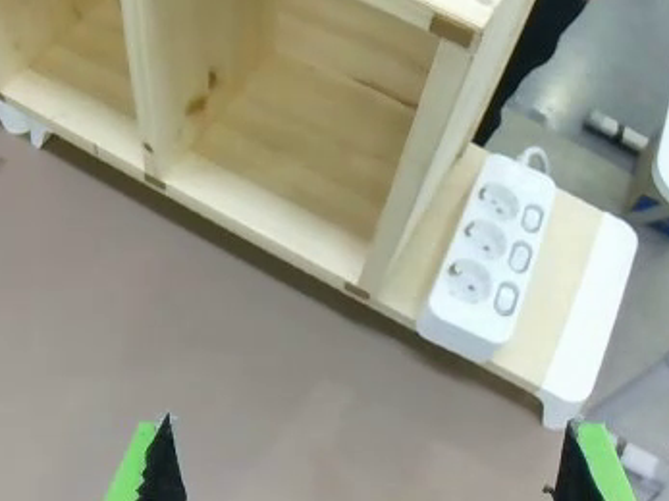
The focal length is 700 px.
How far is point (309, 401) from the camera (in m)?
0.55
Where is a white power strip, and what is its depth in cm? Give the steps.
Pixel: (494, 247)
Opposite edges: (450, 242), (528, 275)
Apparent size = √((528 - 450)² + (275 - 242)²) = 85 px
Physical size ≈ 6.8 cm
Depth = focal length · physical size / apparent size = 700 · 6.8 / 85 = 56.0 cm
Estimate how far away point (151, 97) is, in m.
0.48
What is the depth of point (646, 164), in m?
1.91
